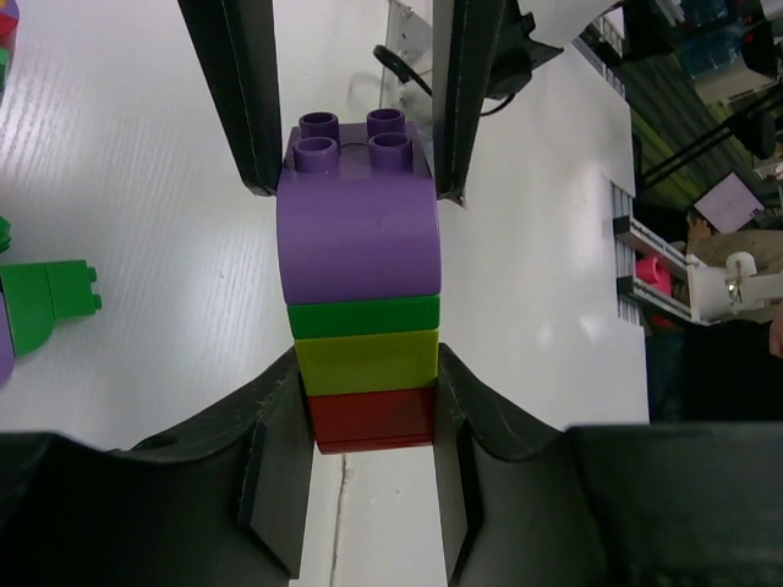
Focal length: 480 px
The green lego at <404, 314> appears at a camera distance of 10.2 cm.
From one end to the other, the green lego at <404, 314> is roughly 3.2 cm.
The distance of the green lego at <404, 314> from the rounded purple block at <357, 226> is about 2.2 cm.
